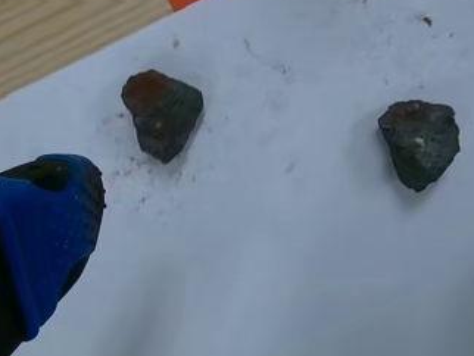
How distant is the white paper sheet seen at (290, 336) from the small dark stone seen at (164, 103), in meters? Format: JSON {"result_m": 0.088}
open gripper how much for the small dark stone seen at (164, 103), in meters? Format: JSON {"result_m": 0.024}
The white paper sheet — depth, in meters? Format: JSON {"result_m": 0.197}
